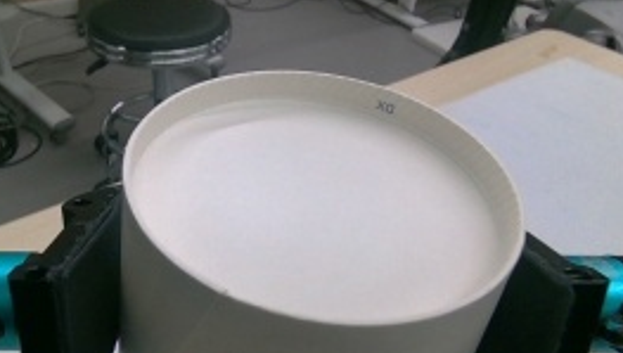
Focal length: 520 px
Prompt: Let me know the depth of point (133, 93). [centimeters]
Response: I'd say 165.0 centimeters.

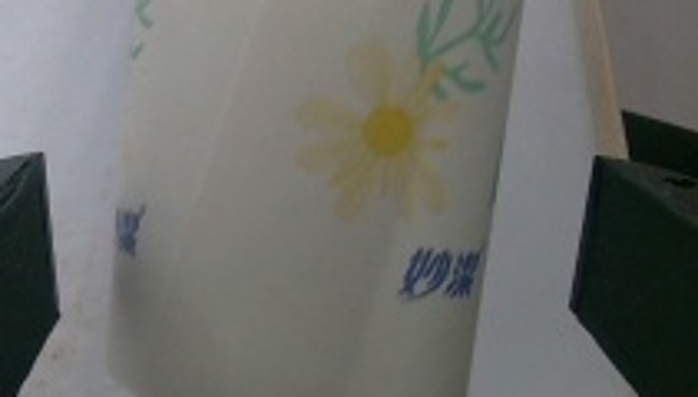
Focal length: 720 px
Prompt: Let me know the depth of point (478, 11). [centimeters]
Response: I'd say 8.7 centimeters.

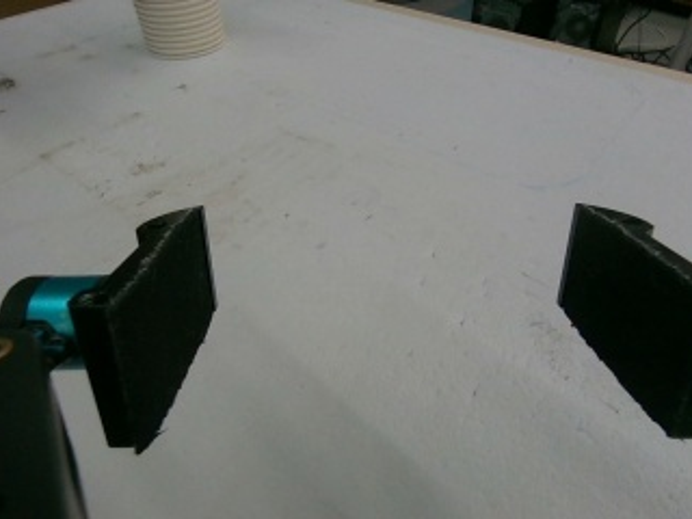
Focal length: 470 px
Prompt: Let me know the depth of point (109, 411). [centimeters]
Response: I'd say 7.3 centimeters.

